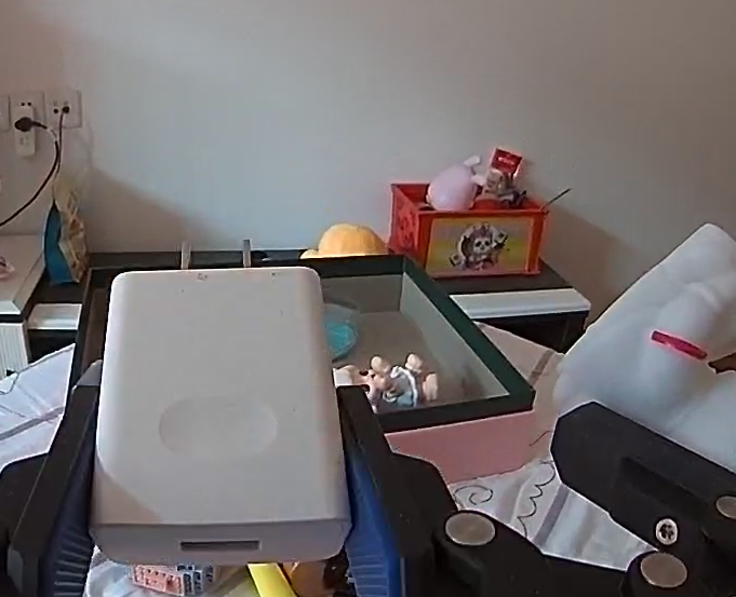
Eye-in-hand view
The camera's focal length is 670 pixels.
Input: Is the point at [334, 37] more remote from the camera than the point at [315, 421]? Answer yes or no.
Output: Yes.
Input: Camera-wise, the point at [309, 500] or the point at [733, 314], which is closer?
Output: The point at [309, 500].
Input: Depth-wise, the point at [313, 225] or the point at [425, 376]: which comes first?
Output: The point at [425, 376].
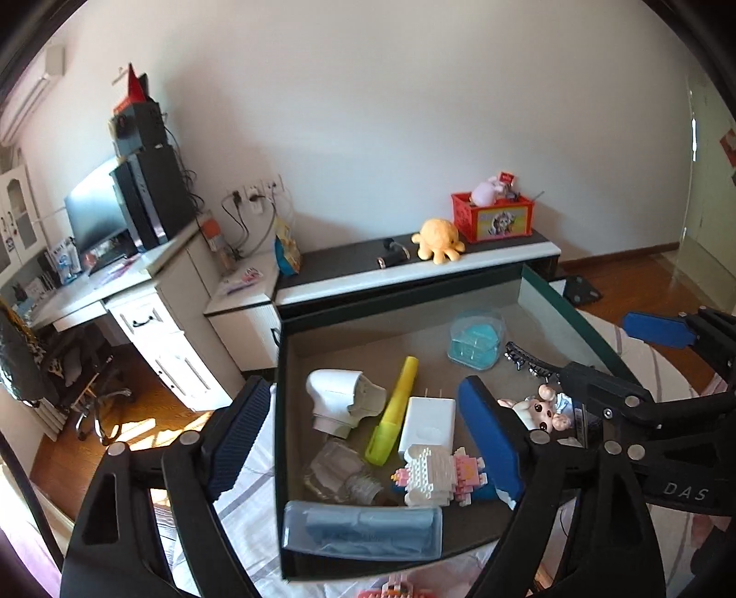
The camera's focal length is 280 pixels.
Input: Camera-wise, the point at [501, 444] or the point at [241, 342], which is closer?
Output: The point at [501, 444].
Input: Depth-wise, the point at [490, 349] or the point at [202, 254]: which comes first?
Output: The point at [490, 349].
